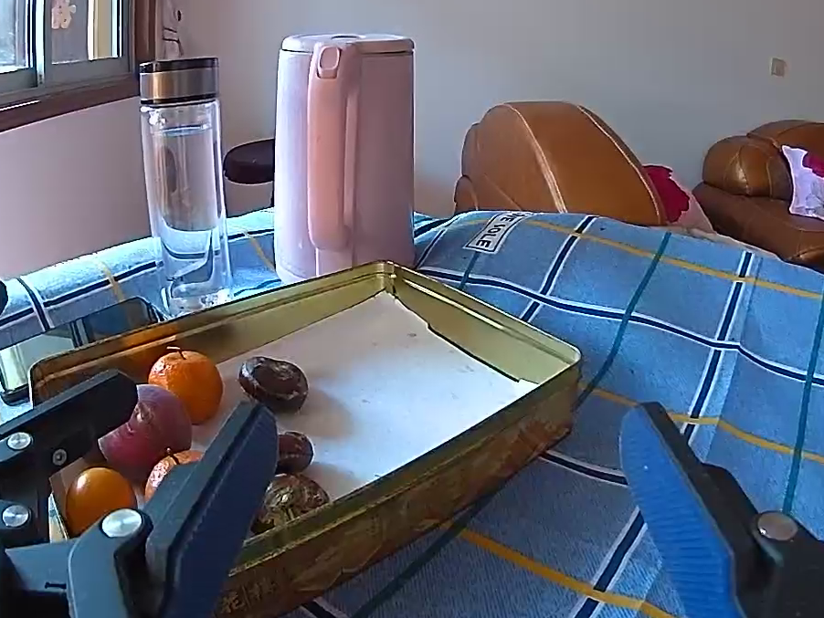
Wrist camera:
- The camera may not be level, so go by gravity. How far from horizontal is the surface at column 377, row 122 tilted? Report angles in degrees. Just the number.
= 87
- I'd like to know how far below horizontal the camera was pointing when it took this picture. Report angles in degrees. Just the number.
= 27
